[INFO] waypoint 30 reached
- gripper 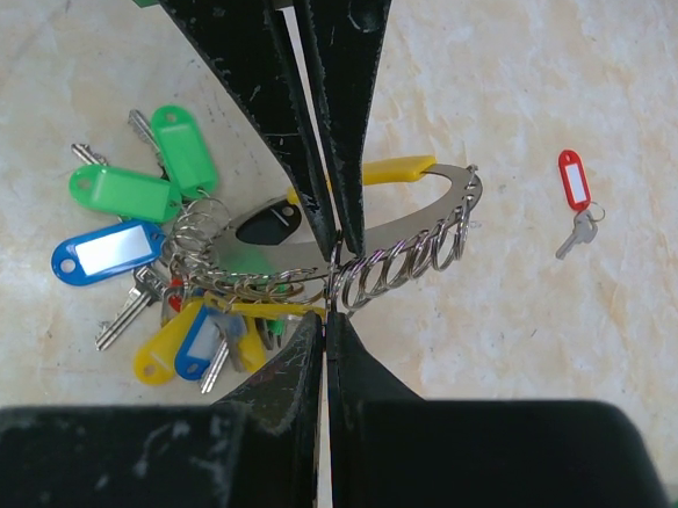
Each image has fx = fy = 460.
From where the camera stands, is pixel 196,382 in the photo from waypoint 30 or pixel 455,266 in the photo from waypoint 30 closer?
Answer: pixel 196,382 in the photo from waypoint 30
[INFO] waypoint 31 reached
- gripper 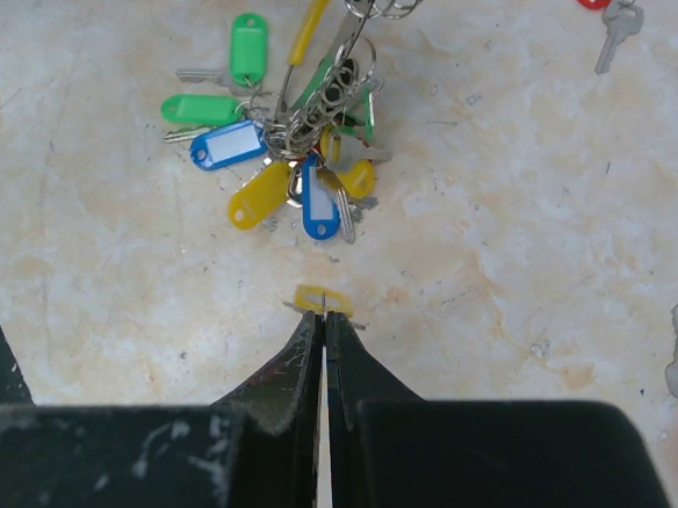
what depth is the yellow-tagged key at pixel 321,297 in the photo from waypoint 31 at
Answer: 26.1cm
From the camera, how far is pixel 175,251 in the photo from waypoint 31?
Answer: 26.5cm
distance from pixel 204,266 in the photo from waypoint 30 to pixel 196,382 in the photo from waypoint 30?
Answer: 6.1cm
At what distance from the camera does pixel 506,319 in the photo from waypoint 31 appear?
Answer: 26.0cm
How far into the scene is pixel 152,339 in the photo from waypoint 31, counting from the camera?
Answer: 25.8cm
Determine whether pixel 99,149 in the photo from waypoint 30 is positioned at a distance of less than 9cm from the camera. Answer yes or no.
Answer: no
